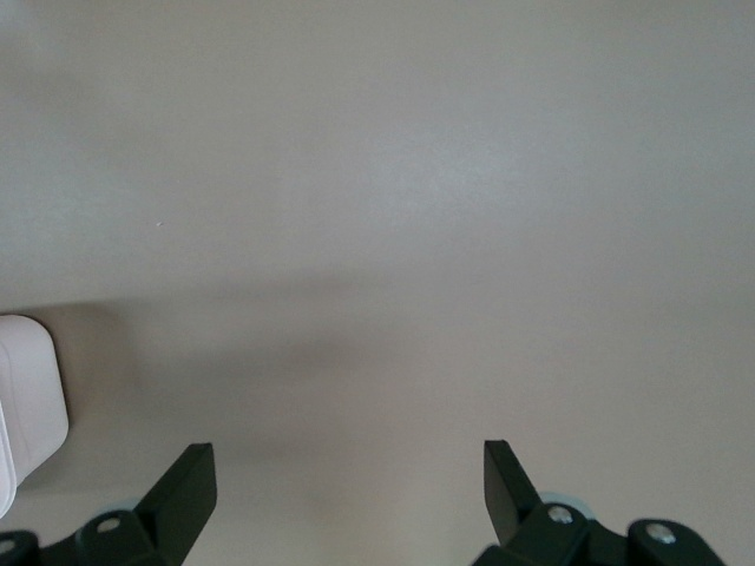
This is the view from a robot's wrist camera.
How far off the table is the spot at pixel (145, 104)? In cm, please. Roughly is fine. around 0 cm
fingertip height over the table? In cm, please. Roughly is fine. around 44 cm
